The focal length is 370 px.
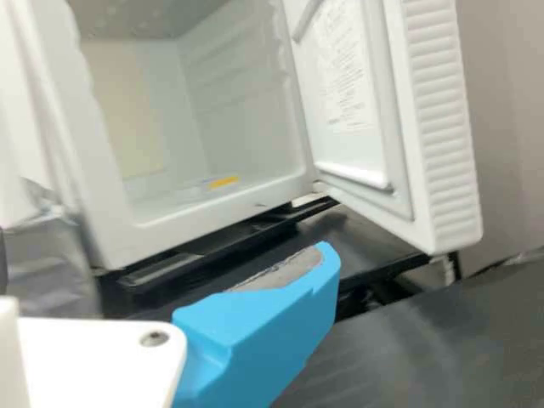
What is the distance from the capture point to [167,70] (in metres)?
0.695

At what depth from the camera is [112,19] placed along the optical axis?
600 millimetres

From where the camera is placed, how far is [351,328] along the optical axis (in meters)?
0.244

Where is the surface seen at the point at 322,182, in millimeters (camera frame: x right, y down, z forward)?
(69, -31, 538)

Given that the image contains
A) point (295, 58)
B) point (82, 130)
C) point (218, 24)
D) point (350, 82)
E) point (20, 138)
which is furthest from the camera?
point (218, 24)

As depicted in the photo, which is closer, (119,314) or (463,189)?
(463,189)

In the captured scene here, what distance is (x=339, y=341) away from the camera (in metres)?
0.233

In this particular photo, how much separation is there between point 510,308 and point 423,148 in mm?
111

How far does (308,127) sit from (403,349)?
362 millimetres

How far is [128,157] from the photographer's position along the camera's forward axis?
0.654 metres

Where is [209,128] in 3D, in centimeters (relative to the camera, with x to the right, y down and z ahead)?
(-12.5, -14.2, 70.2)

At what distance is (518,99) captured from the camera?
389 millimetres

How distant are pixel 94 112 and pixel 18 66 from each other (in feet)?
0.344

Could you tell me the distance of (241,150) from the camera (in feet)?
2.125

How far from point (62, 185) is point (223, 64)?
339mm

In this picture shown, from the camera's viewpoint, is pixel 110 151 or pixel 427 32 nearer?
pixel 427 32

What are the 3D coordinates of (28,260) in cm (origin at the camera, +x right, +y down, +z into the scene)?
(-20.7, 4.8, 31.4)

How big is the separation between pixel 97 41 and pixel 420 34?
0.588 meters

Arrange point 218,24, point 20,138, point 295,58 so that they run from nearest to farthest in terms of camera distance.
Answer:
point 20,138 < point 295,58 < point 218,24

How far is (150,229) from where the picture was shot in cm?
39.3

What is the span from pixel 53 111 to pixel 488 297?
39.5 centimetres

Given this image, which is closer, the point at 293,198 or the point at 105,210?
the point at 105,210

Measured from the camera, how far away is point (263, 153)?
607mm
